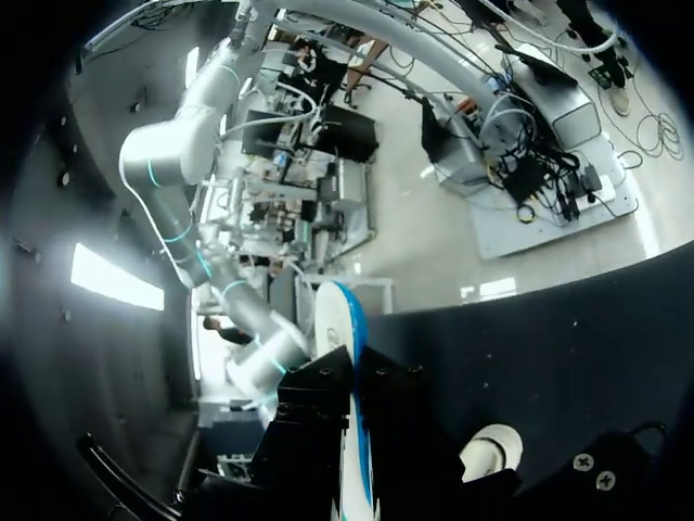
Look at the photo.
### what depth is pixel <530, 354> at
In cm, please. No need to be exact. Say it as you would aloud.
Twenty centimetres.

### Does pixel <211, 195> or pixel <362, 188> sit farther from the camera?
Pixel <211, 195>.

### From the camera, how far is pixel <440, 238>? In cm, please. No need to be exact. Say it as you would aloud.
One hundred twenty-five centimetres.

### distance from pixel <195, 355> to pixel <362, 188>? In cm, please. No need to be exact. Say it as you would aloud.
Four hundred seventy-seven centimetres.

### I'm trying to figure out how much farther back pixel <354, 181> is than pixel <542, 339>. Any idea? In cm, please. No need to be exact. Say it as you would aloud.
One hundred seventy-three centimetres.

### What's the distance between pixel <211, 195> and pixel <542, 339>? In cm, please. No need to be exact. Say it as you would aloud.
Five hundred twenty-one centimetres.

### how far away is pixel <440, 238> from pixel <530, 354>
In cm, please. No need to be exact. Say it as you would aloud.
One hundred thirteen centimetres.

